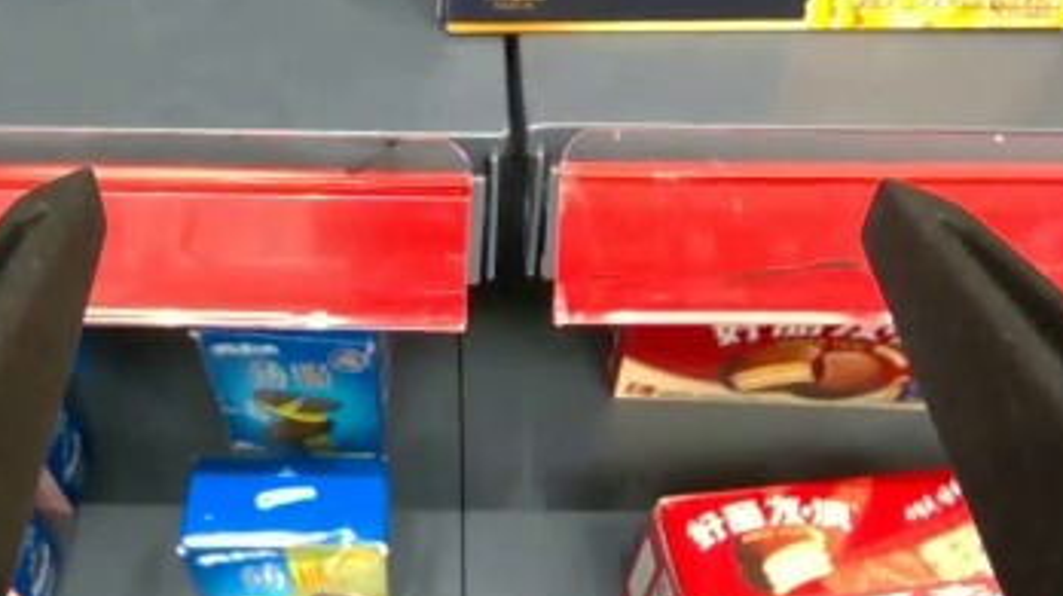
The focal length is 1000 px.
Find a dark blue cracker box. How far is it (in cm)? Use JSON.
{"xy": [285, 539], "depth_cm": 46.6}
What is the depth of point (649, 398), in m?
0.62
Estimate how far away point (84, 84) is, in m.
0.25
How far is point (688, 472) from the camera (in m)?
0.60
